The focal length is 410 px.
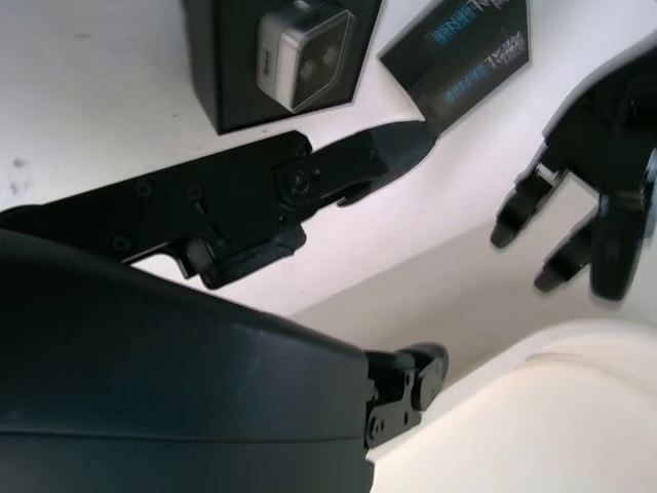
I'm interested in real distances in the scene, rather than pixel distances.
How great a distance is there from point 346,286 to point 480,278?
1.821 feet

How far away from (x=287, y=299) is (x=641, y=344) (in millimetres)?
782

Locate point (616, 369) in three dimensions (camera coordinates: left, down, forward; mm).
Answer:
(-671, 291, 959)

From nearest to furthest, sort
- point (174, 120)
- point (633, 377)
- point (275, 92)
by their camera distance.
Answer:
point (275, 92)
point (174, 120)
point (633, 377)

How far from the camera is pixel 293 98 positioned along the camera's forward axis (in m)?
0.189

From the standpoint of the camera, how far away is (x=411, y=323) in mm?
1057

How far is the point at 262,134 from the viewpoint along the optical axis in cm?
28.8

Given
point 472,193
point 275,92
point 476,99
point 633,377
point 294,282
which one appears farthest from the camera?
point 633,377

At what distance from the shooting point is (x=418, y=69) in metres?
0.266

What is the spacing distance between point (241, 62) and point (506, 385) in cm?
98.4

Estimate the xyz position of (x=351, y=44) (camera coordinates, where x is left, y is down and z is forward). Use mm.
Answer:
(-8, -105, 209)

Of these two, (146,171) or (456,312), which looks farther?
(456,312)

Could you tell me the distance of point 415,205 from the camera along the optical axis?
1.889 feet

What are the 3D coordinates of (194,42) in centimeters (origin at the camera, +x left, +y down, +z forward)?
(6.8, -9.8, 19.2)

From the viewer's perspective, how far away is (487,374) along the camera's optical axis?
780 mm

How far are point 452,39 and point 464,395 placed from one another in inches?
26.32

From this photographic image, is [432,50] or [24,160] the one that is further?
[432,50]

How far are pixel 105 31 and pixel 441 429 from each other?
3.043 feet

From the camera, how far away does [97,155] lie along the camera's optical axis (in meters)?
0.230

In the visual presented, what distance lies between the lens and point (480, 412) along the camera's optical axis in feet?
3.004

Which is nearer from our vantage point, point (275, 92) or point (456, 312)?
point (275, 92)

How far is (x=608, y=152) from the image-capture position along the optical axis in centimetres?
24.3

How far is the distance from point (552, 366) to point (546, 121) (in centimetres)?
67.7
